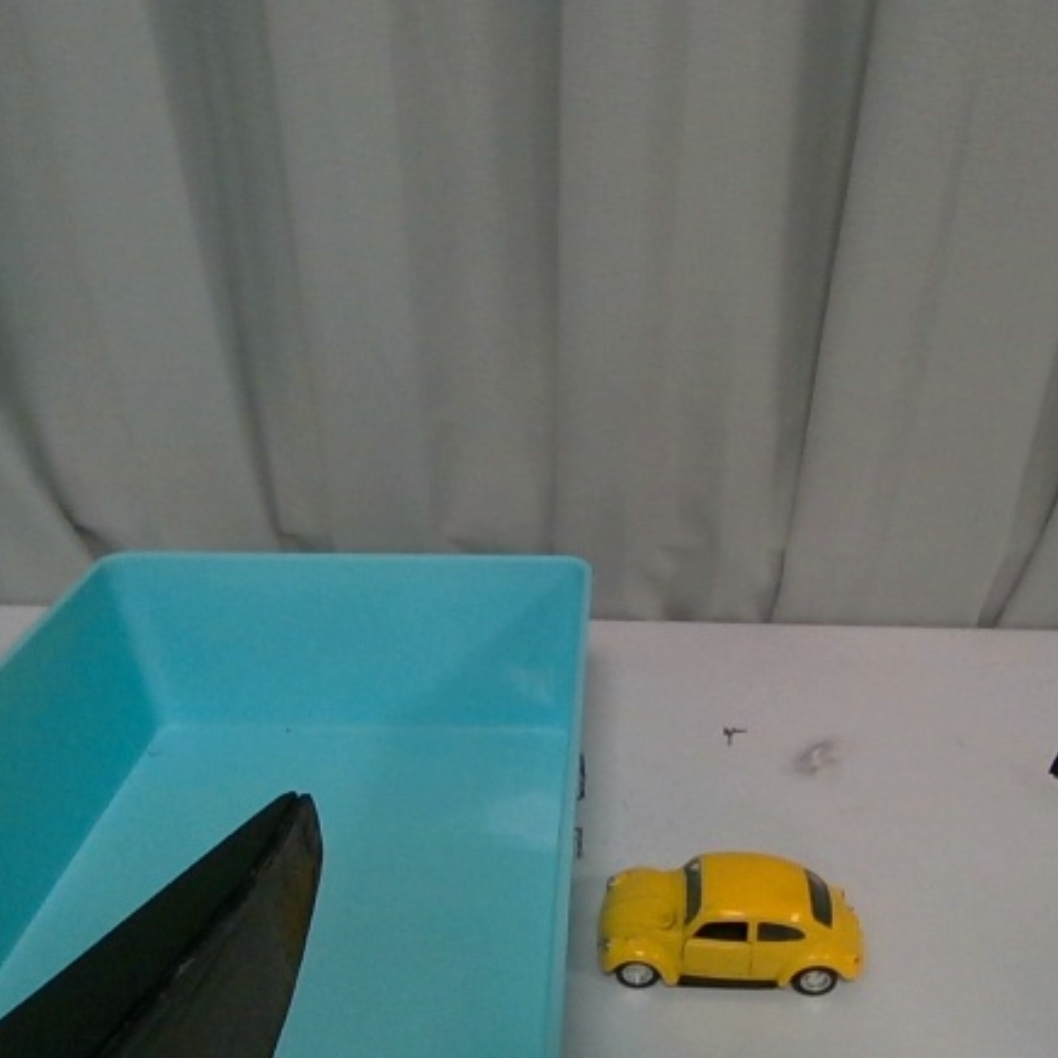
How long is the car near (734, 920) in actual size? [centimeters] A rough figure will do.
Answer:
Around 10 centimeters
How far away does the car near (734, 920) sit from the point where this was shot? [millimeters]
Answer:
Around 363 millimeters
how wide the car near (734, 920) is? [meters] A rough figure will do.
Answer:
Around 0.05 meters
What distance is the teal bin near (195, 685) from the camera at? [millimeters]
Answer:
Around 506 millimeters
